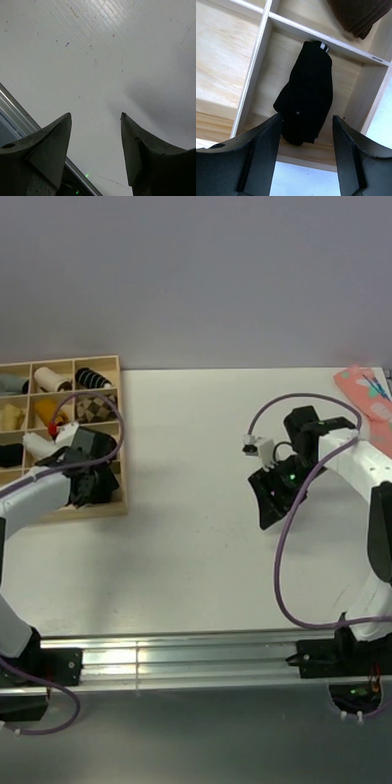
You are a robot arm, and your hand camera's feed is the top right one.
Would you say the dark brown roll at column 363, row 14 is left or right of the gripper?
Right, that's it.
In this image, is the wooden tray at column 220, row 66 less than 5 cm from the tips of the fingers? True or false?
False
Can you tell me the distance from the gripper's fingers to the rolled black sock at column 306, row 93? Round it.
Roughly 2 cm.
